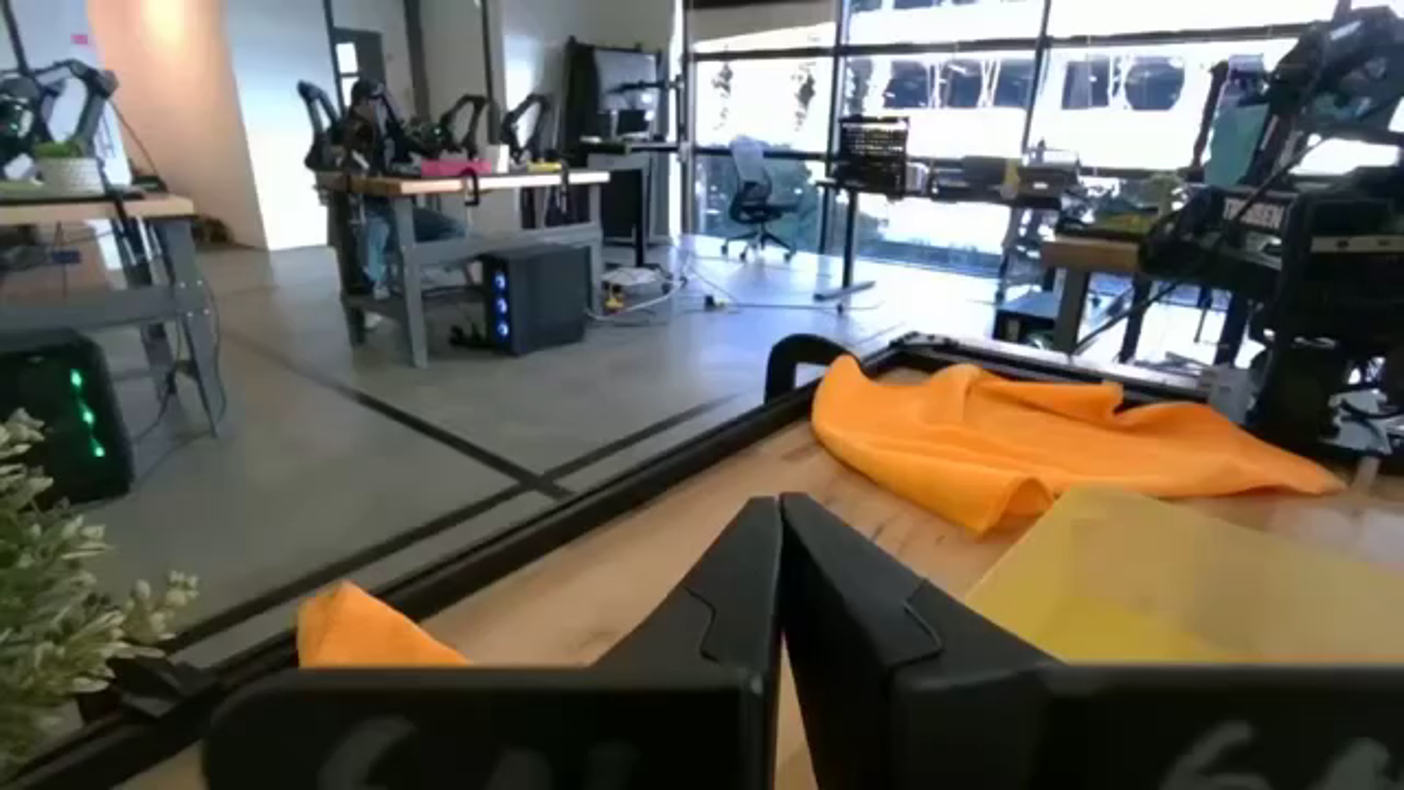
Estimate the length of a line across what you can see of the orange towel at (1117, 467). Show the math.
True size ≈ 37.5 cm
Edge pixels: (815, 427), (1310, 493)
Size in pixels = √((1310 - 815)² + (493 - 427)²) = 499 px
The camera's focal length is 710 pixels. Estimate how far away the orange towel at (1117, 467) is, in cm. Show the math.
Depth = focal length × true size / size in pixels = 710 × 37.5 / 499 = 53.4 cm
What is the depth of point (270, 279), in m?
5.084
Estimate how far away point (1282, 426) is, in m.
0.612
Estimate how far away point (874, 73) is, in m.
4.467
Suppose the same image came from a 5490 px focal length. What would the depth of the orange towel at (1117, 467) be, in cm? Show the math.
Depth = focal length × true size / size in pixels = 5490 × 37.5 / 499 = 412.6 cm
